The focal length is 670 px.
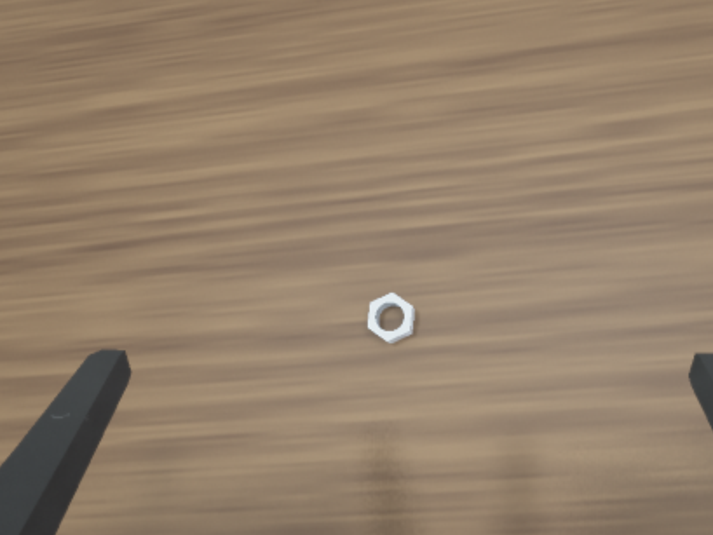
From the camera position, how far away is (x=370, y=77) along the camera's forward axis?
22.8 centimetres

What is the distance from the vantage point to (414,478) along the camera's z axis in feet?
0.64

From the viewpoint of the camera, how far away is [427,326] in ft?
0.67

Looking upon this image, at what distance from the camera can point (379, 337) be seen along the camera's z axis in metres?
0.21

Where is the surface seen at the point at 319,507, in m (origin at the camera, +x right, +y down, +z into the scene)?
(-0.010, 0.070, 0.199)

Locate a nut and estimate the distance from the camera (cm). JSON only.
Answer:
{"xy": [380, 307], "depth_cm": 20.4}

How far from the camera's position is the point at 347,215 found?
0.22 meters

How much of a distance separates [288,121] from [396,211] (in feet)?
0.17

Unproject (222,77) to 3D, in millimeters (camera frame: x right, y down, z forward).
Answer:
(-48, -68, 240)

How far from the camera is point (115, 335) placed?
0.737 ft

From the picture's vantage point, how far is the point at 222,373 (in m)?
0.21

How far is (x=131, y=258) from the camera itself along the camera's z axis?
23.0 cm

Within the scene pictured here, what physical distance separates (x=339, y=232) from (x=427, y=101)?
0.176ft
